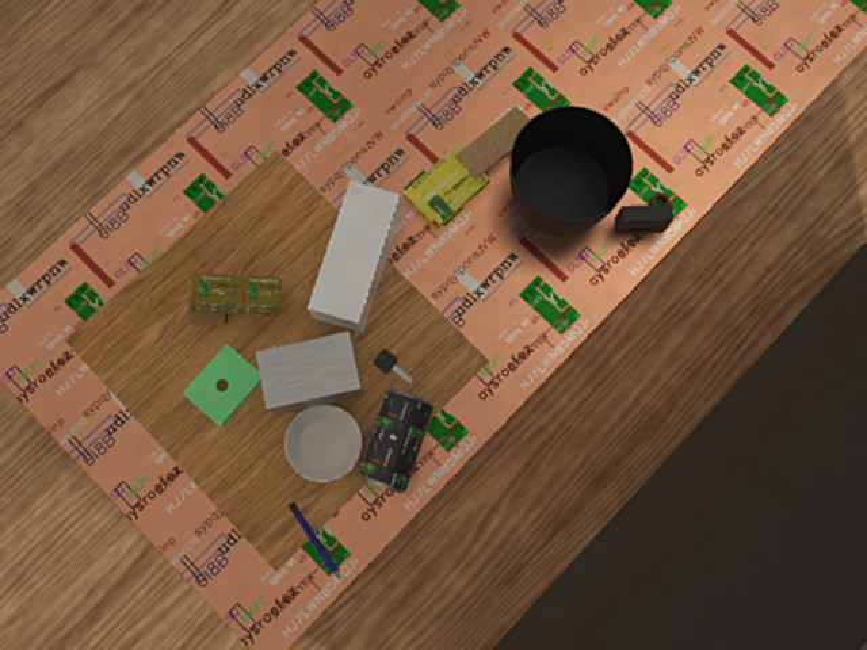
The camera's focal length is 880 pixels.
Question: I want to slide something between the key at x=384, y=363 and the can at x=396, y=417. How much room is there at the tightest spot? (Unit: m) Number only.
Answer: 0.02

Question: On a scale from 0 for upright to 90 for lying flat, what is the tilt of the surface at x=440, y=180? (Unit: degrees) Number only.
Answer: 90

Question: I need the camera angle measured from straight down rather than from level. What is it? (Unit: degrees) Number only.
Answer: 12

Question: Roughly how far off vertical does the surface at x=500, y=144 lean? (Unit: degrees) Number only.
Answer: 81

